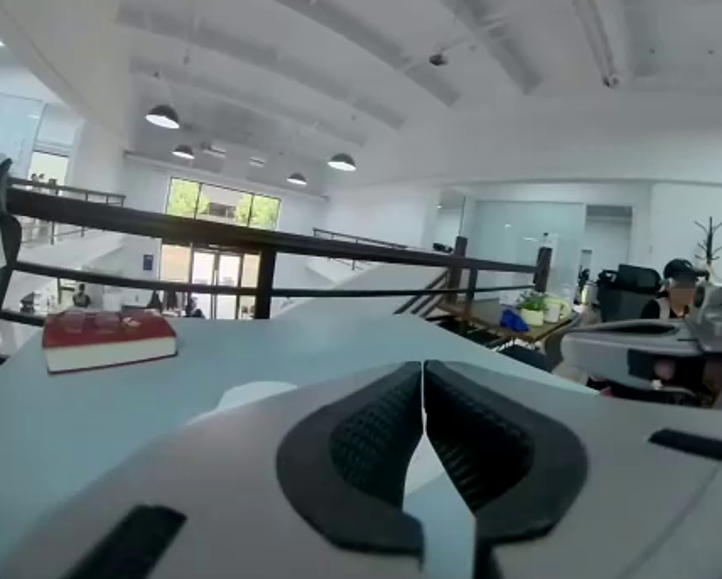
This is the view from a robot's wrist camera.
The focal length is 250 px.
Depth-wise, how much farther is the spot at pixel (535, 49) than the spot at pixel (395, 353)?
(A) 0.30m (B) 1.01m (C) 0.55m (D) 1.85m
B
